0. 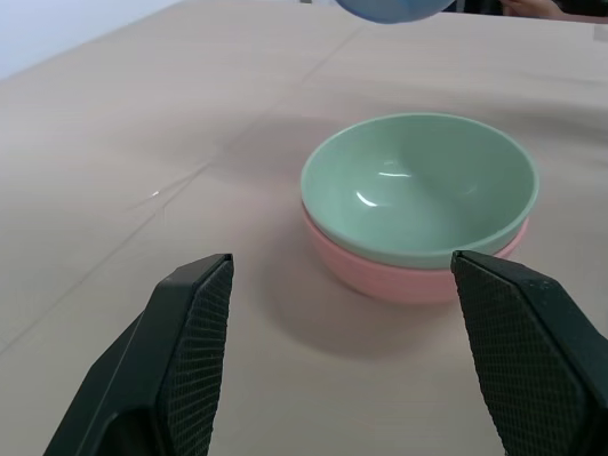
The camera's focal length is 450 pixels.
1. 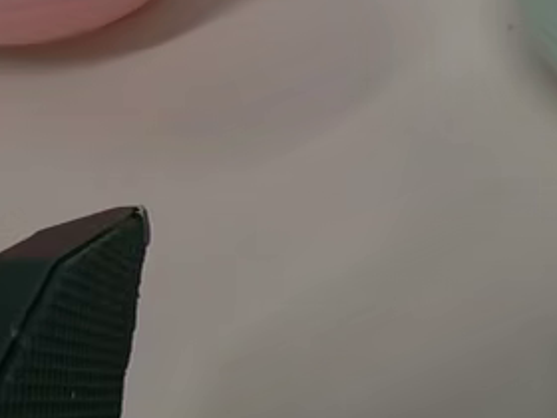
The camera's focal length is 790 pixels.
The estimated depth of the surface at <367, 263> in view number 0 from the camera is 23.0 cm.
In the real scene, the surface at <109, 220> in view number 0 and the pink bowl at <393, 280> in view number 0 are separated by 24.1 cm, point to point.
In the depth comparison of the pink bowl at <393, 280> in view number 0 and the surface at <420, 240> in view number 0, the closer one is the pink bowl at <393, 280> in view number 0.
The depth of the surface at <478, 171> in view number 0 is 28.9 cm.
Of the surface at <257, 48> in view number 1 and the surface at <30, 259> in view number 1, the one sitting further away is the surface at <257, 48> in view number 1.
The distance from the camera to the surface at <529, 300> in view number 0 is 7.2 cm.
